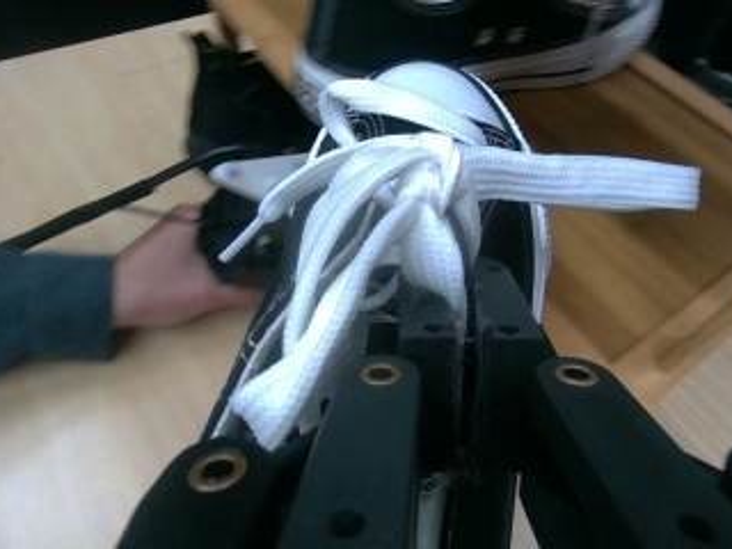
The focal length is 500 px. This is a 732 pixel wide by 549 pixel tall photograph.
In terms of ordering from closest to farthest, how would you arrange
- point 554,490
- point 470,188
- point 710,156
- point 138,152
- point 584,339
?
point 554,490
point 470,188
point 584,339
point 710,156
point 138,152

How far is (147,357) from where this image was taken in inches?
14.98

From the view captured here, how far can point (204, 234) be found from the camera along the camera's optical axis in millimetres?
324

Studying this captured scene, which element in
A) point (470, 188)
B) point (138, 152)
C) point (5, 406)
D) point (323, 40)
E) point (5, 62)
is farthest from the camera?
point (5, 62)

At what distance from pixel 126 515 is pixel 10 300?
15.0 centimetres

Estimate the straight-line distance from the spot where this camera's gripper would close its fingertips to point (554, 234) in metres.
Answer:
0.139

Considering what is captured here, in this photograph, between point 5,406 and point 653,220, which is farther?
point 5,406

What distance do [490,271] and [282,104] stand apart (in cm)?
30.0

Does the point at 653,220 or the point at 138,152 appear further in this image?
the point at 138,152

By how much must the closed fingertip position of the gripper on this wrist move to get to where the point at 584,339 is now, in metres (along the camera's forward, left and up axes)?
(0.079, -0.070, -0.019)

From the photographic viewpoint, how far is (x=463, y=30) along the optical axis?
0.231 meters

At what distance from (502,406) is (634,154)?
0.812 feet

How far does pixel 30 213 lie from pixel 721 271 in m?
0.516

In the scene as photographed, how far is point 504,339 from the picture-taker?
77mm

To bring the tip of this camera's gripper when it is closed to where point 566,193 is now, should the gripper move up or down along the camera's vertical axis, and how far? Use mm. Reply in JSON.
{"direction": "up", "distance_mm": 24}

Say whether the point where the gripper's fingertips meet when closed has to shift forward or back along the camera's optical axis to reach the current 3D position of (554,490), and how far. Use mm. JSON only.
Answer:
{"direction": "back", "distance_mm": 45}

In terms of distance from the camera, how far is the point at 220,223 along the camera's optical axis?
0.319m

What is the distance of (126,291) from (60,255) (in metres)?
0.048

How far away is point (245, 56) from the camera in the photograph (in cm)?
41.9

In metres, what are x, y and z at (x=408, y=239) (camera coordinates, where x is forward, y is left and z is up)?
(0.095, -0.008, 0.007)

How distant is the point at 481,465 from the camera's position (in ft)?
0.266

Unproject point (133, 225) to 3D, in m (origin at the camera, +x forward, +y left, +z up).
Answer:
(0.451, 0.203, 0.043)

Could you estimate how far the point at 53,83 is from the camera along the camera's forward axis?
556 mm

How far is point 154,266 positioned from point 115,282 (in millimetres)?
26

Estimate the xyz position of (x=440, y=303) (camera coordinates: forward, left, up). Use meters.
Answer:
(0.091, -0.014, -0.005)

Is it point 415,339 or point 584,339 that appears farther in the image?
point 584,339

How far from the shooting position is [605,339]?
0.196 metres
